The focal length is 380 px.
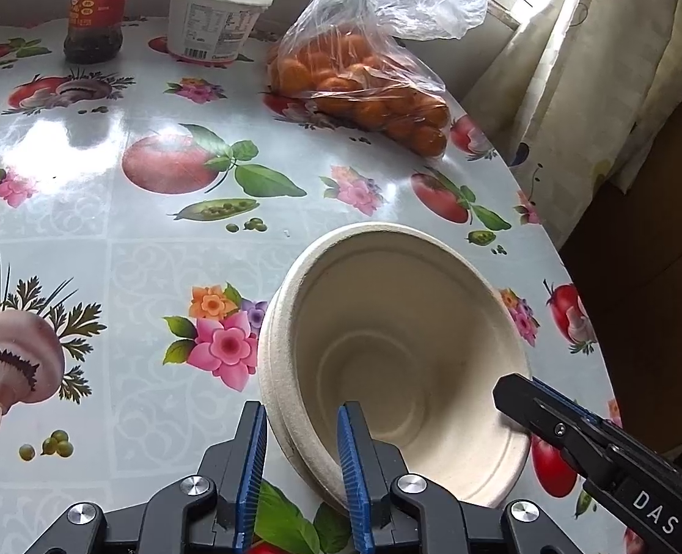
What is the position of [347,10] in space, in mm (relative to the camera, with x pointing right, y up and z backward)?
(15, 273, -314)

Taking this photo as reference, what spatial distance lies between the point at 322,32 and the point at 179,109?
166mm

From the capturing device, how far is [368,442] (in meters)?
0.10

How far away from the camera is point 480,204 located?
1.304 feet

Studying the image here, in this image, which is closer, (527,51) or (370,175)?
(370,175)

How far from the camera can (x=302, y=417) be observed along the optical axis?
0.357 feet

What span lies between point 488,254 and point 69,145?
0.36 meters

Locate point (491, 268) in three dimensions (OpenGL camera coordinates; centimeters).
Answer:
(13.8, 1.0, -32.6)

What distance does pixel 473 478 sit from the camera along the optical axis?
143 millimetres

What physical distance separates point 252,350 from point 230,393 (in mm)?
26

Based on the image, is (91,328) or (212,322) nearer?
(91,328)

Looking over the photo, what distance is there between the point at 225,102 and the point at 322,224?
164 mm

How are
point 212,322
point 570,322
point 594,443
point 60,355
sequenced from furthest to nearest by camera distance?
point 570,322, point 212,322, point 60,355, point 594,443

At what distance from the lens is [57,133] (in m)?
0.21

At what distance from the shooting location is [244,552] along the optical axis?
62 millimetres

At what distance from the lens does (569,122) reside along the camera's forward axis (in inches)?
18.23

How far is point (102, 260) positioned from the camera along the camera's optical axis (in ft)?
0.56

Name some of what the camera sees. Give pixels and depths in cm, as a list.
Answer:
- tilted bowl (393,360): 19.2 cm
